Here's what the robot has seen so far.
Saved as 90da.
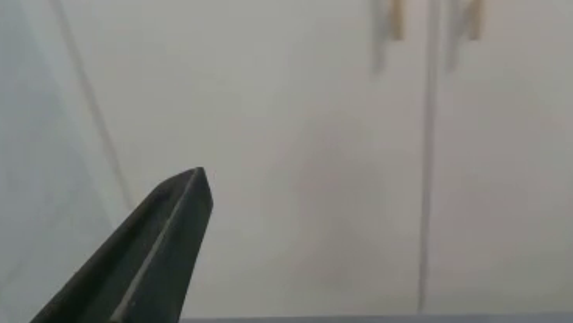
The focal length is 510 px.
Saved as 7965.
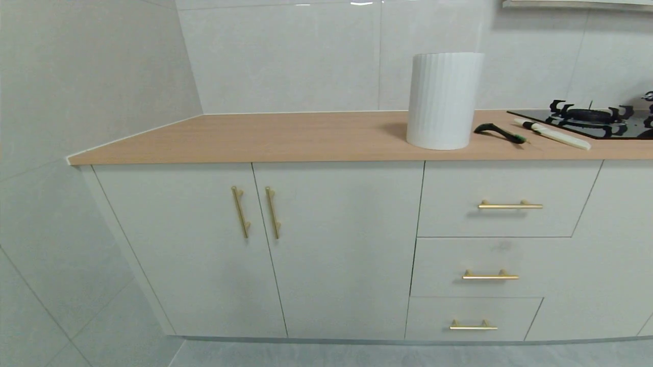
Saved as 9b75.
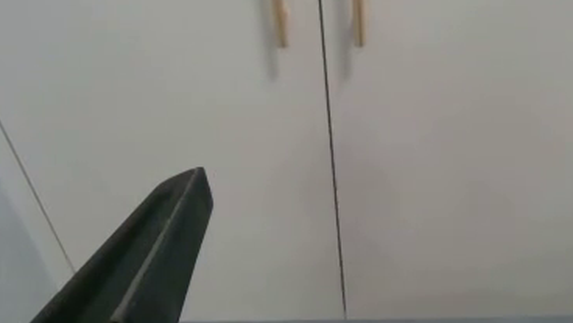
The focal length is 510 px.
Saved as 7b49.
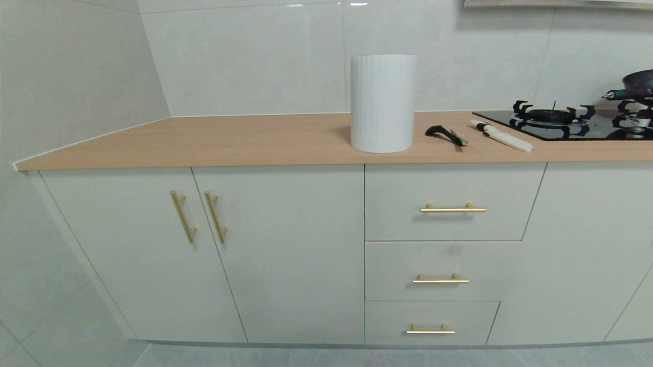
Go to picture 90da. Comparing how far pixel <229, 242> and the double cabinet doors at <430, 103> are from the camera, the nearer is the double cabinet doors at <430, 103>.
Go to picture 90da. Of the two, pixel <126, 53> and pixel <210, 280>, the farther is pixel <210, 280>.
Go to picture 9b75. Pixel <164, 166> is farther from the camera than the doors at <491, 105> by 0.100m.
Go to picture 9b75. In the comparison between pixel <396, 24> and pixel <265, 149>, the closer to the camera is pixel <396, 24>.
